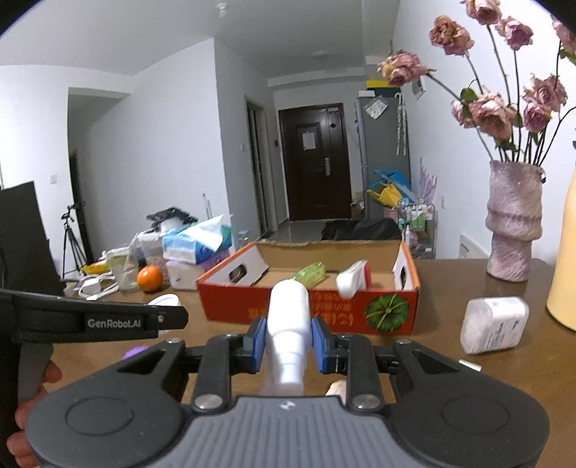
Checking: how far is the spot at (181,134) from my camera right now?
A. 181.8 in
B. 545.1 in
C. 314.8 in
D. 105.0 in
D. 105.0 in
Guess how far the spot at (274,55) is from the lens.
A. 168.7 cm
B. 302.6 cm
B. 302.6 cm
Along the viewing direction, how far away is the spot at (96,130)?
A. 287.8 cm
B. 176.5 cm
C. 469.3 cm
A. 287.8 cm
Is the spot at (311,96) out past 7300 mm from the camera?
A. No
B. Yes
A. No
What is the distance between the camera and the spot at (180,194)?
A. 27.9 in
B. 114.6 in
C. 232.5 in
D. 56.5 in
B. 114.6 in
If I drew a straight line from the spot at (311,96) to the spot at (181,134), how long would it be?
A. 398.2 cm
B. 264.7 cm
B. 264.7 cm
